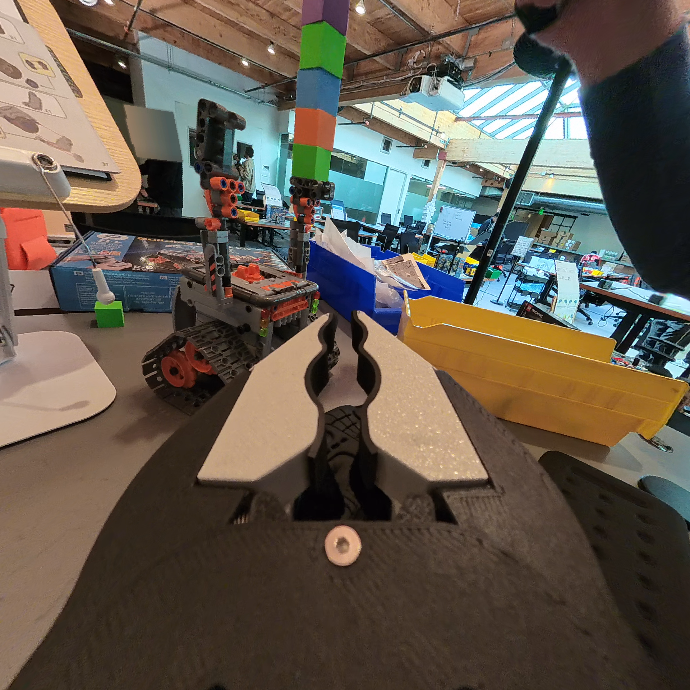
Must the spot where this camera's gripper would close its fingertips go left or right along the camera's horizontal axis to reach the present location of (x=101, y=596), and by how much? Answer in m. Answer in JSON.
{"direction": "left", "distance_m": 0.039}

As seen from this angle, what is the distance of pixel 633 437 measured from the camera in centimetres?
36.8

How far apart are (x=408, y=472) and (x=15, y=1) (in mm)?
427

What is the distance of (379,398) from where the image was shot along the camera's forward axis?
84 mm

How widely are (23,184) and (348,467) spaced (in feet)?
0.93

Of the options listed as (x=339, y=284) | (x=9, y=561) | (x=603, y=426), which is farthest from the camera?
(x=339, y=284)

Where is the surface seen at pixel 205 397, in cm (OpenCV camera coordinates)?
(-13.1, 4.9, 27.1)

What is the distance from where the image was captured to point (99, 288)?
208 mm

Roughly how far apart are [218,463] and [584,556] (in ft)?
0.24

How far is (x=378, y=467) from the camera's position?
2.75 inches

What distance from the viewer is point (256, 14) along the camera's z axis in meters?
4.04

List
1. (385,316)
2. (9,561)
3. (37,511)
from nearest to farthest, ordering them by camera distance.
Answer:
(9,561) → (37,511) → (385,316)

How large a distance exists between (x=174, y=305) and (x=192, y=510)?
0.25 m

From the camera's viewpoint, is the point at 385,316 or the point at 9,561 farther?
the point at 385,316

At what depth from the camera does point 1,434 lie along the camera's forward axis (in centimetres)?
20.2

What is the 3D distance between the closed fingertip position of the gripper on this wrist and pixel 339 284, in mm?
383

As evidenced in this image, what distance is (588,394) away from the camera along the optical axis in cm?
30.5

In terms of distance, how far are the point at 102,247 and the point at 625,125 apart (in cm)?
64.5

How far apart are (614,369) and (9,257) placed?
6.171 ft

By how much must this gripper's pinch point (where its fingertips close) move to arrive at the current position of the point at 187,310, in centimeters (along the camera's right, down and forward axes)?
(-14.9, -1.7, 12.3)

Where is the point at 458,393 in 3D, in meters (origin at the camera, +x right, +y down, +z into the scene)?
(0.034, 0.014, 0.086)

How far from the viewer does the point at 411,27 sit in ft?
12.48

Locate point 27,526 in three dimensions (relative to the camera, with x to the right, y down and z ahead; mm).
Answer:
(-176, 101, 161)

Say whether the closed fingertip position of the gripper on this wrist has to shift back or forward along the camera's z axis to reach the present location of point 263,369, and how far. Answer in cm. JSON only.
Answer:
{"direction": "back", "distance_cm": 5.6}

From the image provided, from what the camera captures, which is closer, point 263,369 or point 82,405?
point 263,369

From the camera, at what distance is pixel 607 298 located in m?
2.21

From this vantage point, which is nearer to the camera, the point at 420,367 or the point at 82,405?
the point at 420,367
